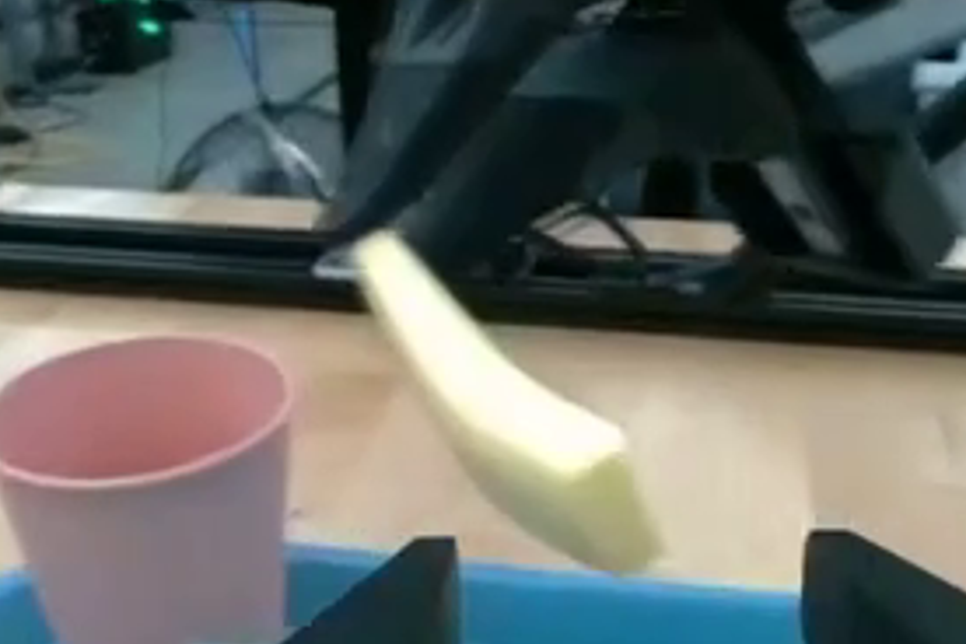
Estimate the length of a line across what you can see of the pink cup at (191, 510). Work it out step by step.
True size: about 6.8 cm
Edges: (32, 573), (284, 475)
Size in the image = sqrt((284 - 32)^2 + (573 - 475)^2) = 270 px
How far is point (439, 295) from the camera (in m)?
0.178
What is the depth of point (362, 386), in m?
0.546
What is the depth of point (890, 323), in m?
0.576
